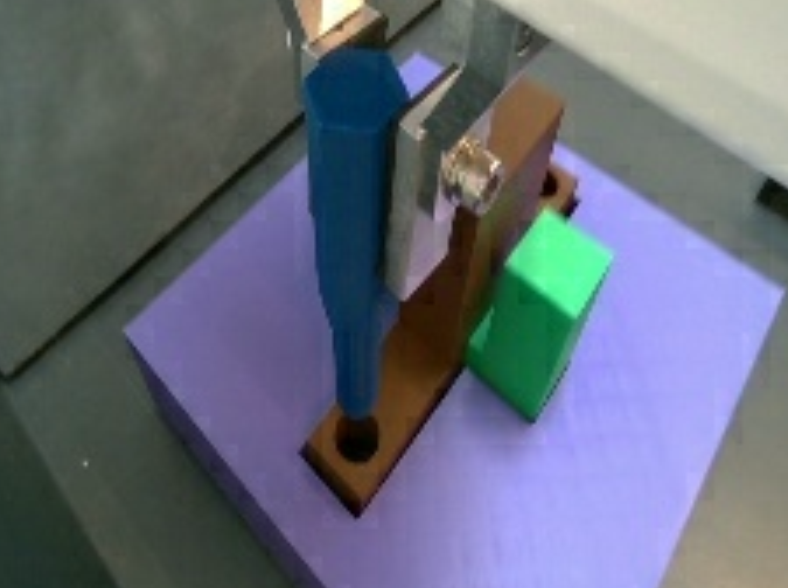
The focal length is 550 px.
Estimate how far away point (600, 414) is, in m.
0.239
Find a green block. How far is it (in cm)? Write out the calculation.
Pixel: (544, 295)
Edges: (495, 293), (576, 334)
Apparent span = √((576 − 495)² + (334 − 293)²) = 91 px
Actual span ≈ 3.2 cm
Distance from the camera = focal length × actual span / apparent span = 550 × 3.2 / 91 = 19.3 cm
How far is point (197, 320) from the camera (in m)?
0.268
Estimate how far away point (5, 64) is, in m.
0.310
